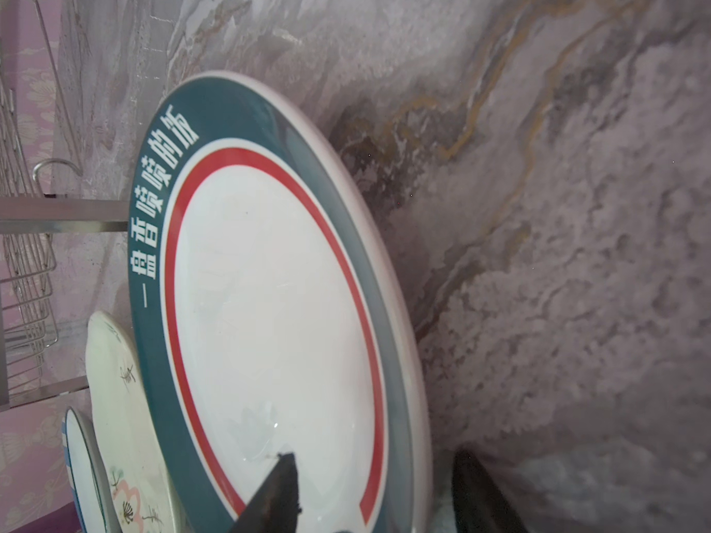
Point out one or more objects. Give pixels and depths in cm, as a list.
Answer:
- navy-rimmed plate [272,304]: 13.8 cm

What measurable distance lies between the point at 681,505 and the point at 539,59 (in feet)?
0.29

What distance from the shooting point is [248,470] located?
0.17 metres

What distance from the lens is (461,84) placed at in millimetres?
84

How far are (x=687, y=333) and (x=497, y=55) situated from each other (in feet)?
0.21

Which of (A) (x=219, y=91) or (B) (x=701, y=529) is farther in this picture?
(A) (x=219, y=91)

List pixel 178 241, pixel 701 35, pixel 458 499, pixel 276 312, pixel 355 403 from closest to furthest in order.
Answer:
1. pixel 701 35
2. pixel 458 499
3. pixel 355 403
4. pixel 276 312
5. pixel 178 241

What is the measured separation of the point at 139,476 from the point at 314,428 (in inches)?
11.76

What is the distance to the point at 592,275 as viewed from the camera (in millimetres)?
69

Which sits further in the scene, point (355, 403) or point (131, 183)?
point (131, 183)

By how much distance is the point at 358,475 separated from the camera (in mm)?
110

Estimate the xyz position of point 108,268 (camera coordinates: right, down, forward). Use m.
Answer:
(-0.231, 0.002, 0.341)

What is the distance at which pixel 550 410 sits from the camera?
0.08 meters

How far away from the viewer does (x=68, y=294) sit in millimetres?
503

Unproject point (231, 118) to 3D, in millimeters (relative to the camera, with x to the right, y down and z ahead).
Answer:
(-41, -46, 121)

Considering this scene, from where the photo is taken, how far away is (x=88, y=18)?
11.29 inches

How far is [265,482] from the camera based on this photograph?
3.18 inches

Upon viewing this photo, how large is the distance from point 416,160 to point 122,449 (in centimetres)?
39.8
